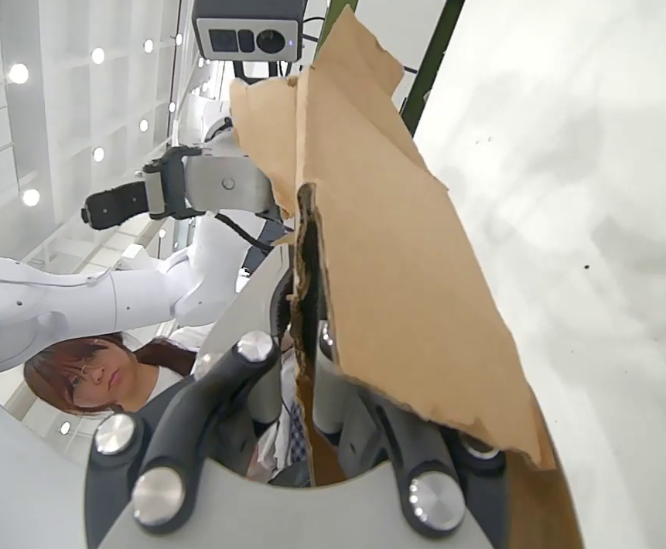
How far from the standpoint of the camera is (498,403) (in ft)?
0.270

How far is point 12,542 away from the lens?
26.5cm

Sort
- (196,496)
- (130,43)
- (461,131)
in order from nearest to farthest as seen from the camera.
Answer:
(196,496) → (461,131) → (130,43)

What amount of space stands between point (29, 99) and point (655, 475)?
569.9 cm

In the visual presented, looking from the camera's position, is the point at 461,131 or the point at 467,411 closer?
the point at 467,411

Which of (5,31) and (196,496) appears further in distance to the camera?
(5,31)

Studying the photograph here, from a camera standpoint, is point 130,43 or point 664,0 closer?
point 664,0

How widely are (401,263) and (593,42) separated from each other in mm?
285

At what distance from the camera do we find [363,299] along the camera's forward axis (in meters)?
0.079

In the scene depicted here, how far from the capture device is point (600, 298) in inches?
8.62

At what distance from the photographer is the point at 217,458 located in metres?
0.071

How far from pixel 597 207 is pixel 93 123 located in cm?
625.5

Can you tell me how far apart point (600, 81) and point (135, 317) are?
56.5cm

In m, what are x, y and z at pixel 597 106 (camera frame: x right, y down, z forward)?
(0.179, -0.113, 0.239)

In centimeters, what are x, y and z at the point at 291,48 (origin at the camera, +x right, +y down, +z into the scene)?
(-2.7, -14.1, 21.6)

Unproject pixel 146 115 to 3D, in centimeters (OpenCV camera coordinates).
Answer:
(-325.5, -273.3, 592.7)

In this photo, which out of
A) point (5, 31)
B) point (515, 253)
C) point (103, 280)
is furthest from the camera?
point (5, 31)

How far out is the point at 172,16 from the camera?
5816 mm

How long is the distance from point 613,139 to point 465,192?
173 mm

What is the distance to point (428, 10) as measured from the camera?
970 millimetres

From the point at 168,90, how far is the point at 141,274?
7247 millimetres

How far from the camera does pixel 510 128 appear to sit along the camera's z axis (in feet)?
1.089

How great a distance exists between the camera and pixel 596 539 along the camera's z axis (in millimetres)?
194
